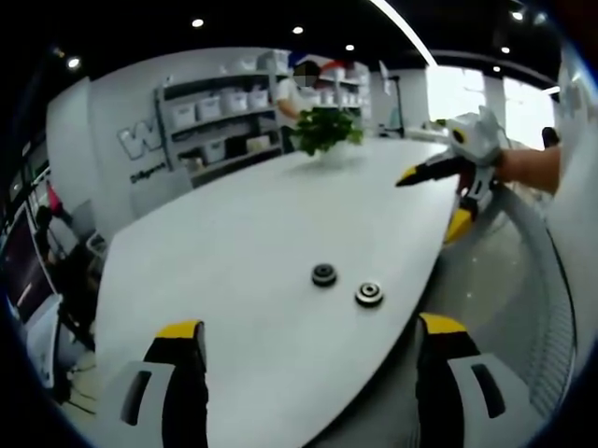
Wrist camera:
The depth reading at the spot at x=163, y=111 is 1386 millimetres.
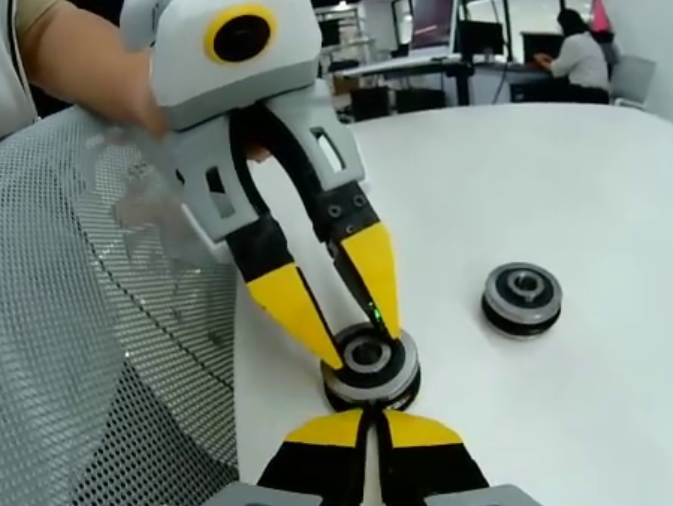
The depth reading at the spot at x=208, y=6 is 75 millimetres.
